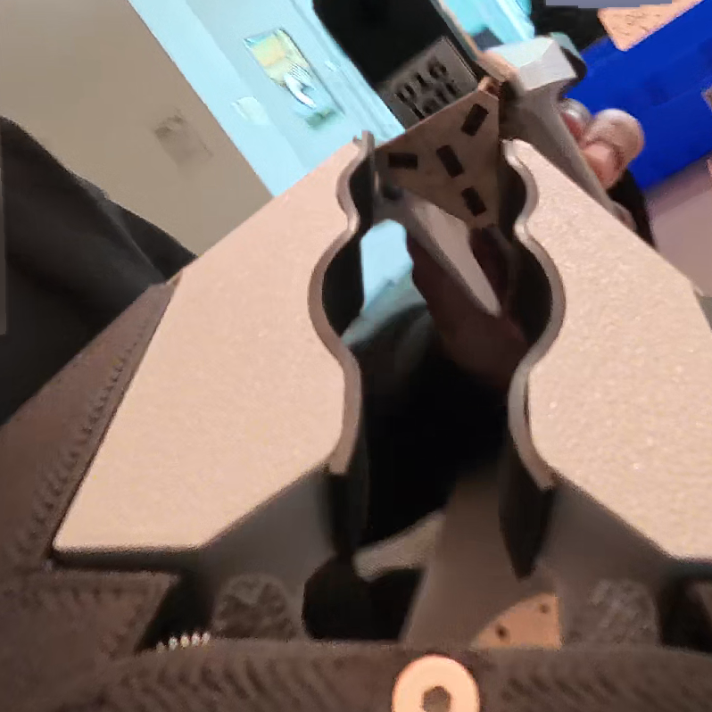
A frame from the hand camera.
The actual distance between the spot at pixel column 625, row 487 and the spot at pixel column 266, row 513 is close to 34mm.
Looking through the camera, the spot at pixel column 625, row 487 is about 70mm away.
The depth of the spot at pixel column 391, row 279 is 4565mm.
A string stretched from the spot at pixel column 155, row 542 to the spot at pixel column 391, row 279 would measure 4535mm.
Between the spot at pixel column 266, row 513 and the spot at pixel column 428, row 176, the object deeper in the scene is the spot at pixel column 428, row 176.
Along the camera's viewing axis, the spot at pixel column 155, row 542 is 72mm out.
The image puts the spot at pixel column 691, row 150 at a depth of 494mm.
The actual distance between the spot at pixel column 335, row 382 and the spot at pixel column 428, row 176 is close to 77mm.
